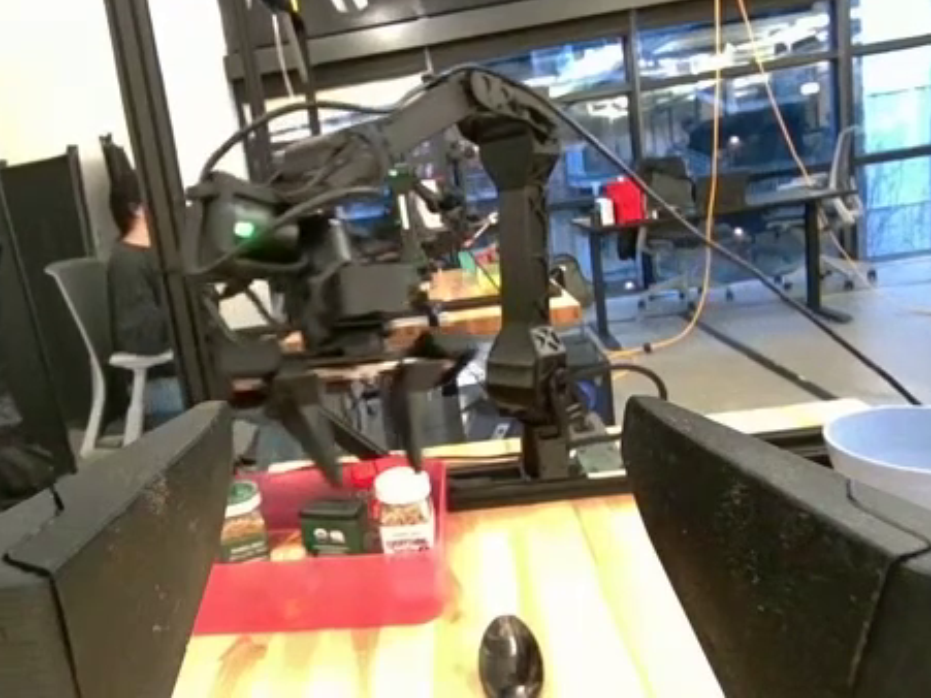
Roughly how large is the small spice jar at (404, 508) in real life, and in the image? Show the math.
Actual size ~ 6.8 cm
Opposite edges: (400, 467), (409, 551)
Size in the image = sqrt((409 - 400)**2 + (551 - 467)**2) = 84 px
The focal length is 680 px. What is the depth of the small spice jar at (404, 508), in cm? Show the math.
Depth = focal length * actual size / size in the image = 680 * 6.8 / 84 = 55.0 cm
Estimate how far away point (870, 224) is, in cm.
443.5
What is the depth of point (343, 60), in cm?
427.8
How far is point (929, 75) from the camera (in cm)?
425.0
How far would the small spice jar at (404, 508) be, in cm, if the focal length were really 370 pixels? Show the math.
Depth = focal length * actual size / size in the image = 370 * 6.8 / 84 = 30.0 cm
